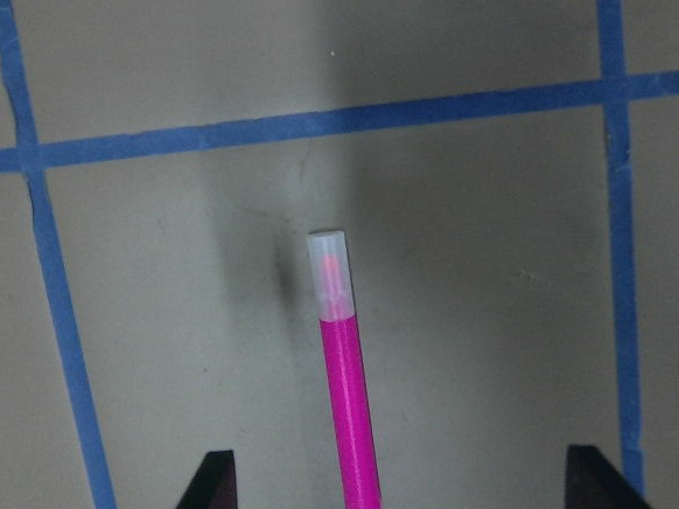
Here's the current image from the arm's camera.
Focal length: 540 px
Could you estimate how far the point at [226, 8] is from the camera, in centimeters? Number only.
21.5
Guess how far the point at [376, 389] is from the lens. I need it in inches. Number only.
9.4
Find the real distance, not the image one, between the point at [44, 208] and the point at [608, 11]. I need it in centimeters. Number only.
24.1
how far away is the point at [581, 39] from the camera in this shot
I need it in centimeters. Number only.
21.4
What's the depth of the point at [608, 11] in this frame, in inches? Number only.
8.3
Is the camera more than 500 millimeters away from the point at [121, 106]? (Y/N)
N.
